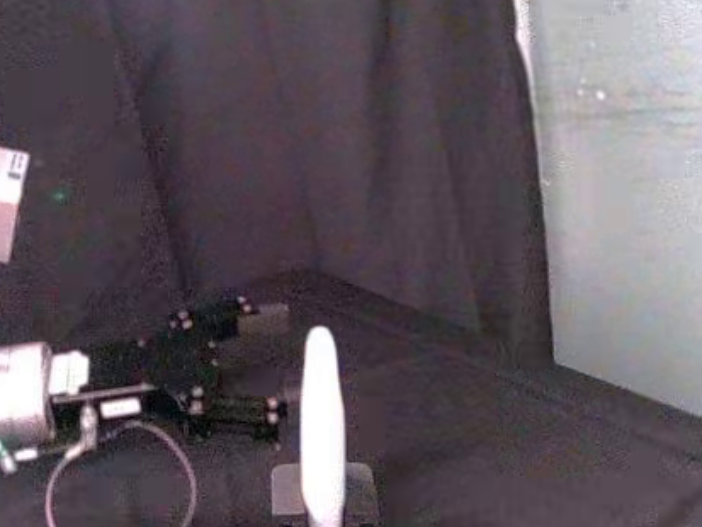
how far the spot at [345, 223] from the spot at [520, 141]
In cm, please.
25.4
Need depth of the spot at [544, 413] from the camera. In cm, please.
51.9
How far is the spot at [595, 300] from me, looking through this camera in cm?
93.0
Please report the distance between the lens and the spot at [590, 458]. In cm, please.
46.3
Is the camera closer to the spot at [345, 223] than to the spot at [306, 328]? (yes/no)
no
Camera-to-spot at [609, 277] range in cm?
90.2
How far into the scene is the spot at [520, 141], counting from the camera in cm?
89.4
